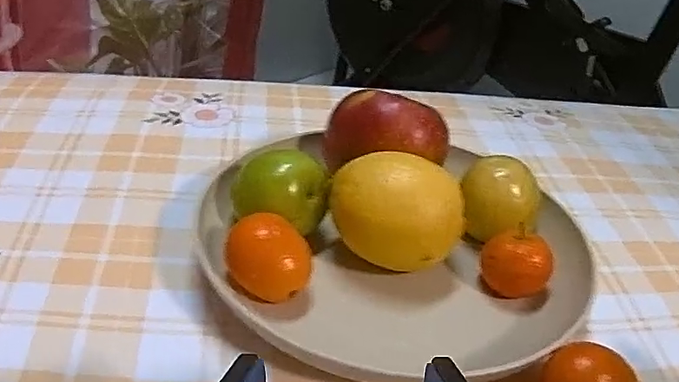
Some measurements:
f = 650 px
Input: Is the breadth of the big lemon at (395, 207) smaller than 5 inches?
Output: Yes.
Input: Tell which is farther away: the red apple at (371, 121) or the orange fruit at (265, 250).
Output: The red apple.
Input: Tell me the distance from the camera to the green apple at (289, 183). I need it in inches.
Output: 12.0 inches.
